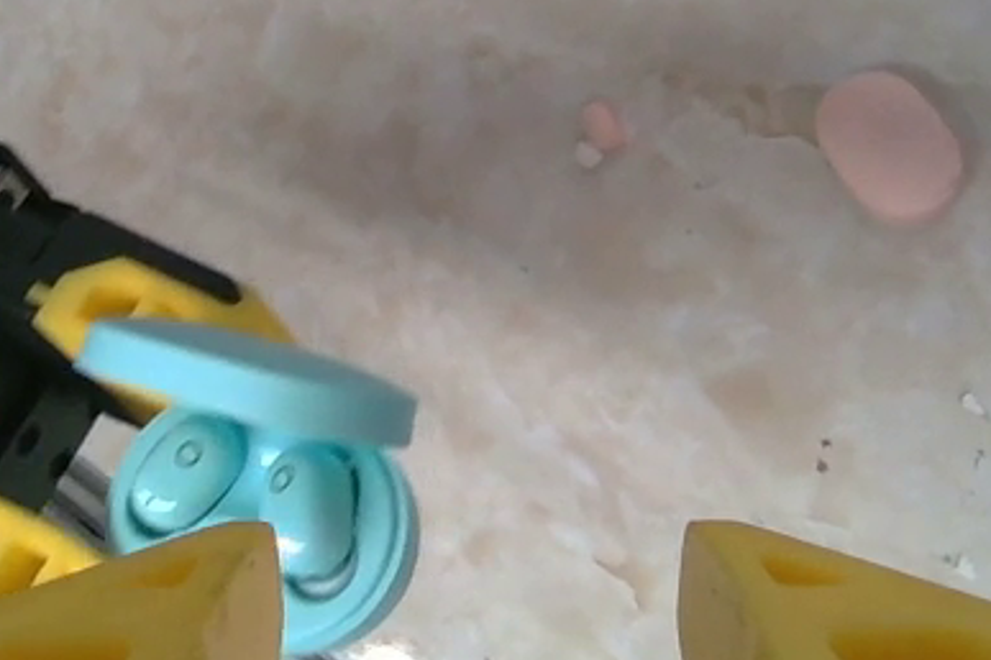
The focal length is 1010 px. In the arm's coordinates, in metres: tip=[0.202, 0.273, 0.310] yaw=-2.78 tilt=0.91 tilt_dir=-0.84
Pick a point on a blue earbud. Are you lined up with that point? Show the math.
Blue earbud: pixel (193, 466)
Where the gripper would land if lowered vertically: (837, 580)
Gap right in the image ~ -0.081 m
Gap up in the image ~ 0.019 m
Image right, in the arm's axes = (cos(yaw), sin(yaw)) = (cos(-2.78), sin(-2.78)) = (-0.935, -0.354)
Image up, in the arm's axes = (-sin(yaw), cos(yaw)) = (0.354, -0.935)
Move = gap right * image right + gap up * image up = -0.081 * (-0.935, -0.354) + 0.019 * (0.354, -0.935) = (0.082, 0.011) m
Target = tip + move = (0.202, 0.273) + (0.082, 0.011) = (0.284, 0.284) m
Distance to move = sqrt(0.082**2 + 0.011**2) = 0.083 m
Lined up (within 0.02 m)? 0.083 >= 0.02, so no
